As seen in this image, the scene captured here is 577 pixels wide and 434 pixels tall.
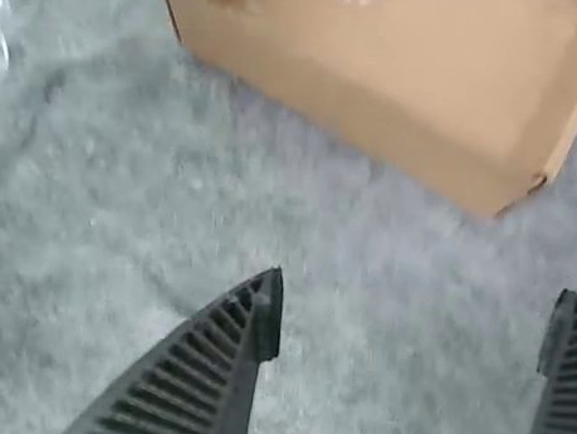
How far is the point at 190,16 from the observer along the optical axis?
21.6 cm

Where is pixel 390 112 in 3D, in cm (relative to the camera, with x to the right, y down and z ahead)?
(3.5, -3.6, 19.5)

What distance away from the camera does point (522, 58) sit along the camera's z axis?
244 millimetres

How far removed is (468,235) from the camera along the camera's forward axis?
0.227m

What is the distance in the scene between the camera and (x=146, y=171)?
0.235 meters

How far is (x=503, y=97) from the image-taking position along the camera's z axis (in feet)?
0.784

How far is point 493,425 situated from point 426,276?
0.197 ft

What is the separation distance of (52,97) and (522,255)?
203 millimetres

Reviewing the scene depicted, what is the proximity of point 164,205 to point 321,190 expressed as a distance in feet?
0.207

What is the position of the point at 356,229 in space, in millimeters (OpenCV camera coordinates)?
(27, 5, 228)

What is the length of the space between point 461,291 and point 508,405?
0.045 meters

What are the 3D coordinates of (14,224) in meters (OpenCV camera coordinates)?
(-0.105, 0.003, 0.230)

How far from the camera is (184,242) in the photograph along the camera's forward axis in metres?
0.228

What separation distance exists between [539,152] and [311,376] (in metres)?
0.116

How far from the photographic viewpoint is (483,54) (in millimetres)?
245

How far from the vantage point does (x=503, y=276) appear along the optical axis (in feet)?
0.730

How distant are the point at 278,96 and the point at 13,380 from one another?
146mm

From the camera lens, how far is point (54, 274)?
226 millimetres
